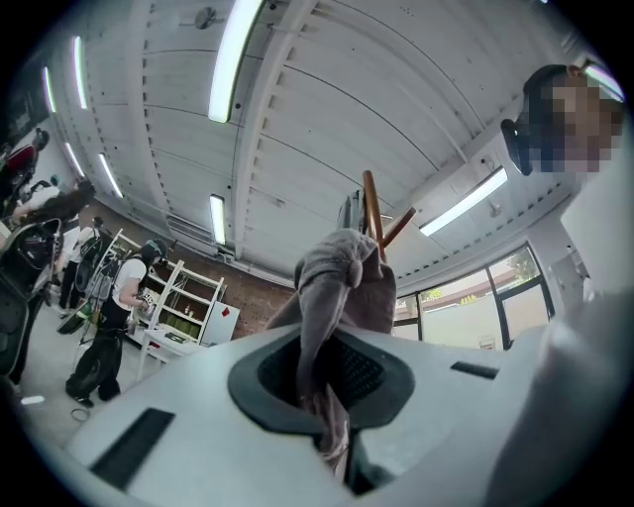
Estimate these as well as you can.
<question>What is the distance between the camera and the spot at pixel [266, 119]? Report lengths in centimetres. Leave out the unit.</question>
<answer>118.3</answer>
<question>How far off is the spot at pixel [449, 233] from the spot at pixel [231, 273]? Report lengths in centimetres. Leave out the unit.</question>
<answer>471.9</answer>
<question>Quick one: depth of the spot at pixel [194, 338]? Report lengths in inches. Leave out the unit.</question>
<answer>84.2</answer>
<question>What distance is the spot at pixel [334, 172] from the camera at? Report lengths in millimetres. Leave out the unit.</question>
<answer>1628</answer>
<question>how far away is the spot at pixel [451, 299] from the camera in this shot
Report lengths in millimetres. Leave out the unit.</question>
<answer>2554</answer>
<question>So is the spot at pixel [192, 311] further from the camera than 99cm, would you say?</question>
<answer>yes</answer>
